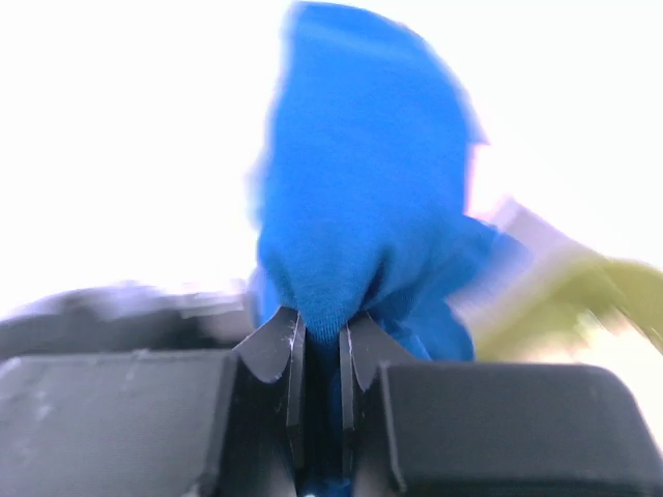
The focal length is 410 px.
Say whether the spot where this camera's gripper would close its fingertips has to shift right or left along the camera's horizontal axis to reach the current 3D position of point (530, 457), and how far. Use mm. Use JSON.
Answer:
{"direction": "right", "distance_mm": 17}

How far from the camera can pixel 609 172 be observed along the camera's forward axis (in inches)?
24.11

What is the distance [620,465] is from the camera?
0.097ft

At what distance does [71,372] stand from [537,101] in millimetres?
749

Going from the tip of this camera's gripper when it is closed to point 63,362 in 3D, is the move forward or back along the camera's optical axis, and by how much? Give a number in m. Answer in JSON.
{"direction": "back", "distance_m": 0.114}

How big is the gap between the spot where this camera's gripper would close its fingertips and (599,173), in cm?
65.1

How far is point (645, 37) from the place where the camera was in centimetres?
47.8

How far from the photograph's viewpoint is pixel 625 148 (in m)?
0.571

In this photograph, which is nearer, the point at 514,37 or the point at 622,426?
the point at 622,426

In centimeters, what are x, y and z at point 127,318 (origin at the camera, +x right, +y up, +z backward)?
(-13.5, -4.6, -26.5)

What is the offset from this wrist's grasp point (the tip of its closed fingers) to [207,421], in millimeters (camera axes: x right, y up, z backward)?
(-8, 3, 114)

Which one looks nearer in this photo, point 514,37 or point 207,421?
point 207,421

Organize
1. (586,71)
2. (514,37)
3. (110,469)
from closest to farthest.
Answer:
(110,469) → (586,71) → (514,37)

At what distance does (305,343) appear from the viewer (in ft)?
0.315

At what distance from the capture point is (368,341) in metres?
0.092

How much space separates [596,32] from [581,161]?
0.194 m

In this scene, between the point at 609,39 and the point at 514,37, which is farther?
the point at 514,37

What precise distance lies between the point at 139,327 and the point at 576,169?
2.235 ft

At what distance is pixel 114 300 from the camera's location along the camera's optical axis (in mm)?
274

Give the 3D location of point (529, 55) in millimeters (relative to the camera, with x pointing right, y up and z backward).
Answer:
(300, 294, -613)

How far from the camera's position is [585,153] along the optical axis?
0.628 m

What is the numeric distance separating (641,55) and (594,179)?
0.201 m

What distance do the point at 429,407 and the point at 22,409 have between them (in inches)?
1.29

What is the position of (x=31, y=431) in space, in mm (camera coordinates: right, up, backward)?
(-23, -14, -31)

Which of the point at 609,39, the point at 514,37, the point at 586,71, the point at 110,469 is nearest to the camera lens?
the point at 110,469

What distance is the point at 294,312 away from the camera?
0.366ft
